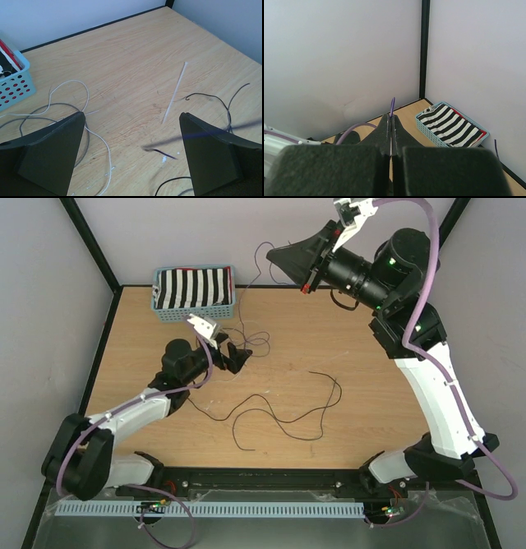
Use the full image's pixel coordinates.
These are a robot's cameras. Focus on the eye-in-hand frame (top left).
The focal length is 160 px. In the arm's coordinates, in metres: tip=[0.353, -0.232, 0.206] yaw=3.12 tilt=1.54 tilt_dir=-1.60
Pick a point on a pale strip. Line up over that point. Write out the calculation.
Pale strip: pixel (175, 92)
Where the gripper would land: (116, 171)
Gap right in the image: about 0.149 m
Gap up in the image: about 0.206 m
Image right, in the arm's axes = (cos(yaw), sin(yaw)) = (cos(3.12), sin(3.12)) = (-1.000, 0.022)
Image up, in the arm's axes = (-sin(yaw), cos(yaw)) = (-0.022, -1.000)
Move = gap right * image right + gap up * image up = 0.149 * (-1.000, 0.022) + 0.206 * (-0.022, -1.000) = (-0.154, -0.203) m
Goal = tip + move = (0.353, -0.232) + (-0.154, -0.203) = (0.199, -0.435) m
Length of the move = sqrt((-0.154)^2 + (-0.203)^2) = 0.255 m
Already lined up (within 0.02 m)? 0.255 >= 0.02, so no
